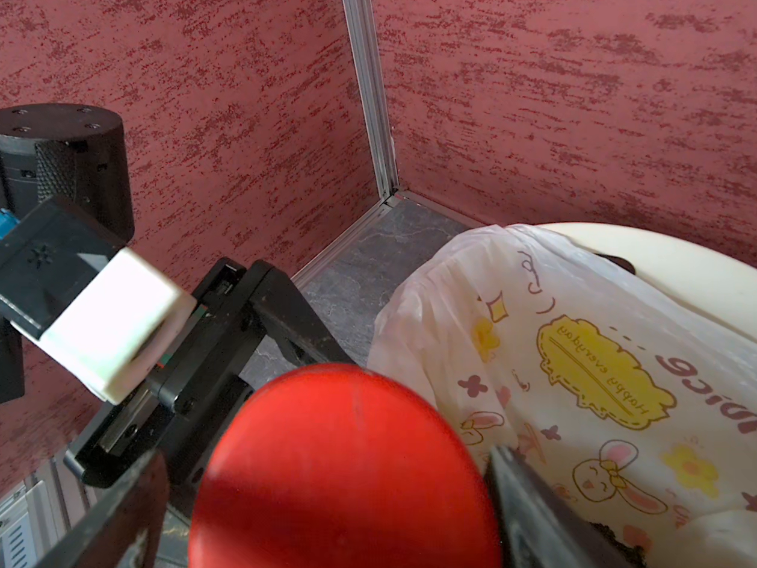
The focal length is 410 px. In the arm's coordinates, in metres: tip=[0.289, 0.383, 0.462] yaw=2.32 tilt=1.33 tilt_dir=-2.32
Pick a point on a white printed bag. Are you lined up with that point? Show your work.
White printed bag: at (626, 393)
Where the gripper would land, going straight down: (325, 476)
Gap right in the picture ≈ 0.178 m
Gap up in the picture ≈ 0.137 m
Picture right, in the arm's axes = (cos(yaw), sin(yaw)) = (cos(2.32), sin(2.32)) = (-0.681, 0.732)
Picture up, in the arm's axes = (-sin(yaw), cos(yaw)) = (-0.732, -0.681)
Move = gap right × picture right + gap up × picture up = 0.178 × (-0.681, 0.732) + 0.137 × (-0.732, -0.681) = (-0.222, 0.037) m
New position = tip + move = (0.289, 0.383) + (-0.222, 0.037) = (0.067, 0.420) m
Distance to move = √((-0.222)² + 0.037²) = 0.225 m
Lined up (within 0.02 m)? 0.225 ≥ 0.02, so no
